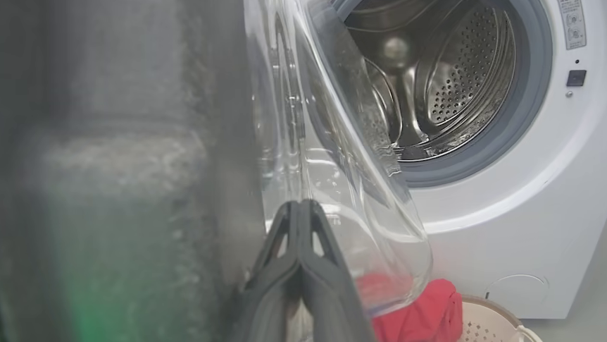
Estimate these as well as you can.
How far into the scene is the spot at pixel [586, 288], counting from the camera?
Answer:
Its depth is about 71.8 cm.
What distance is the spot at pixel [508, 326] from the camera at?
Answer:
About 50.5 cm.
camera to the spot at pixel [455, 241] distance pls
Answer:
The spot at pixel [455, 241] sits about 57.6 cm away.
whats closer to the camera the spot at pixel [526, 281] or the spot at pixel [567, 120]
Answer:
That's the spot at pixel [567, 120].
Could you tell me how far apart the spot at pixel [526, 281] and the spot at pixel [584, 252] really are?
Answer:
Somewhere around 10.6 cm.
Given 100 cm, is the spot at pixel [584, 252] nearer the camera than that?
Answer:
yes
